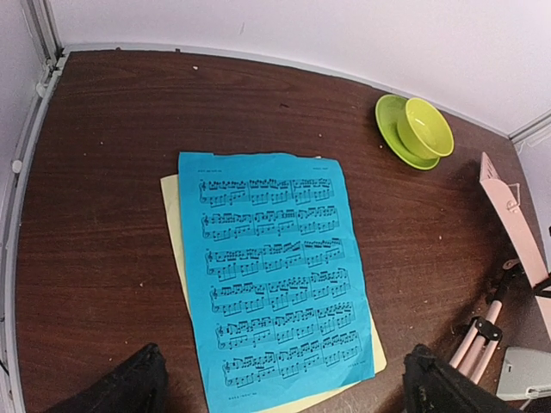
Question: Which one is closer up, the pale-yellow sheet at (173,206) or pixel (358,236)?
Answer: The pale-yellow sheet at (173,206)

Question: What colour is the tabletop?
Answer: Dark brown.

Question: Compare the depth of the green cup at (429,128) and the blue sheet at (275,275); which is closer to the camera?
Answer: The blue sheet

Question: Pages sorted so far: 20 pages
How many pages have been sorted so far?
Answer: 20 pages.

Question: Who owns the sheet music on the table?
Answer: Can't tell from the photo.

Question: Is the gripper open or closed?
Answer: Open.

